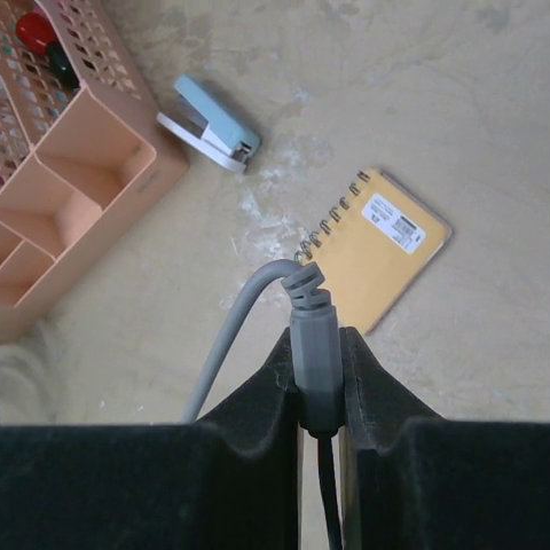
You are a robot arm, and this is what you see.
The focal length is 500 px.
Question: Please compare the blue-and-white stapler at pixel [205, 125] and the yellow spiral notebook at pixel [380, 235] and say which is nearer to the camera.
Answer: It's the yellow spiral notebook.

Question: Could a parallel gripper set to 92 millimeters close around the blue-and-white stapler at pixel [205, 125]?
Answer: Yes

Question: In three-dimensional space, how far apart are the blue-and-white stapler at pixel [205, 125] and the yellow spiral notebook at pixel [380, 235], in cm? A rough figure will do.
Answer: Best guess: 19 centimeters.

